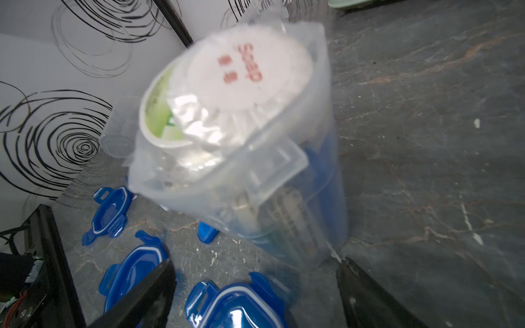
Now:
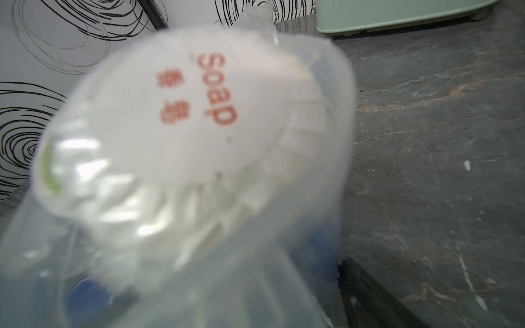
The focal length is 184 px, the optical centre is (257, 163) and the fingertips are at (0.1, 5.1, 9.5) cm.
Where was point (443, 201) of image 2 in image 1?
[449, 157]
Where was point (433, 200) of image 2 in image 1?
[440, 158]
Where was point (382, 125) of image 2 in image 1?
[394, 93]
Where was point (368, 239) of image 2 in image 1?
[377, 196]
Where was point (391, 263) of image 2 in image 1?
[398, 213]
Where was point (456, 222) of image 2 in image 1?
[461, 174]
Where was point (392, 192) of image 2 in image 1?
[401, 154]
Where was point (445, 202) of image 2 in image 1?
[452, 158]
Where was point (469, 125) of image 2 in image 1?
[483, 85]
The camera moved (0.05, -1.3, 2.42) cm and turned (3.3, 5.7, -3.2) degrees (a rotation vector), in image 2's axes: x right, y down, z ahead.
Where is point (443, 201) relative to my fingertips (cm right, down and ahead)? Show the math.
Same point in image 1: (449, 157)
Lens distortion: small
Corrected for the turn = (449, 157) rotated by (-3.3, -5.7, 3.2) degrees = (414, 177)
Shift in x = 414 - 443 = -29 px
Pixels from centre = 414 - 257 = 157 px
Depth = (focal length × move right - pixels from centre × move ahead) / shift = (184 × 0.05 - 157 × 2.42) / (-29) = (9.2 - 379.94) / (-29) = -370.74 / (-29) = 12.8 cm
Right of the camera ≈ 13.0 cm
Down from the camera ≈ 2.5 cm
From the fingertips = (right, down, depth) - fingertips = (13.0, 2.5, 12.8) - (0.1, 5.1, 9.5) = (12.9, -2.6, 3.3) cm
Between the fingers? no
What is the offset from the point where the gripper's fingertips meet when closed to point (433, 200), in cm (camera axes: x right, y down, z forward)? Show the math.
Same point in image 1: (440, 158)
Lens distortion: small
Corrected for the turn = (440, 158) rotated by (-3.3, -5.7, 3.2) degrees = (407, 177)
Shift in x = 407 - 433 = -26 px
Pixels from centre = 407 - 257 = 150 px
Depth = (focal length × move right - pixels from centre × move ahead) / shift = (184 × 0.05 - 150 × 2.42) / (-26) = (9.2 - 363) / (-26) = -353.8 / (-26) = 13.6 cm
Right of the camera ≈ 13.1 cm
Down from the camera ≈ 2.6 cm
From the fingertips = (right, down, depth) - fingertips = (13.1, 2.6, 13.6) - (0.1, 5.1, 9.5) = (13.0, -2.5, 4.1) cm
Between the fingers? no
